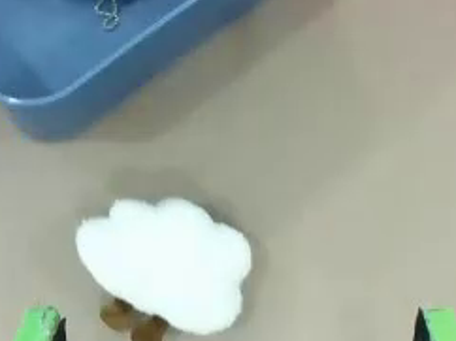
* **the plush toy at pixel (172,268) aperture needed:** 0.09 metres.
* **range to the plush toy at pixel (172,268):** 0.38 metres.
